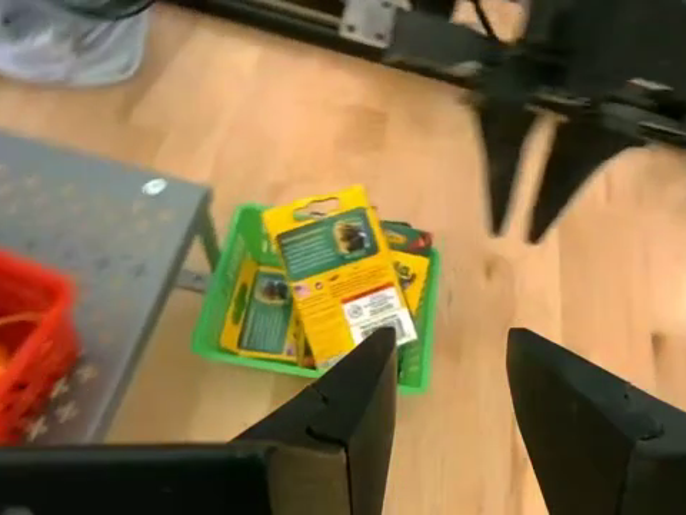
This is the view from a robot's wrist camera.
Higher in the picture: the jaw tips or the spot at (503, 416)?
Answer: In the picture, the jaw tips appear higher than the spot at (503, 416).
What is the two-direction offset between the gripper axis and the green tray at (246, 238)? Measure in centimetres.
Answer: Aligning the claw with the green tray at (246, 238) in the tool frame takes 13.1 centimetres left and 4.3 centimetres down.
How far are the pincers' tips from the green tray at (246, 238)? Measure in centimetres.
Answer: Right now, the green tray is 26.4 centimetres from the gripper tips.
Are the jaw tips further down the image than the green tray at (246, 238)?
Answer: Yes.
